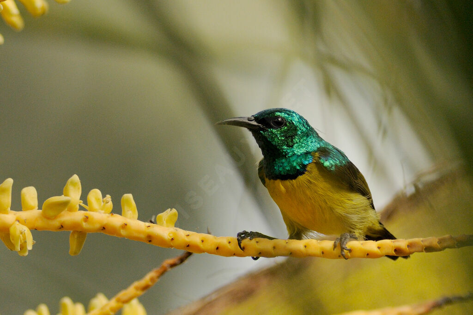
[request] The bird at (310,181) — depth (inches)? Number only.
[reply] 8.3
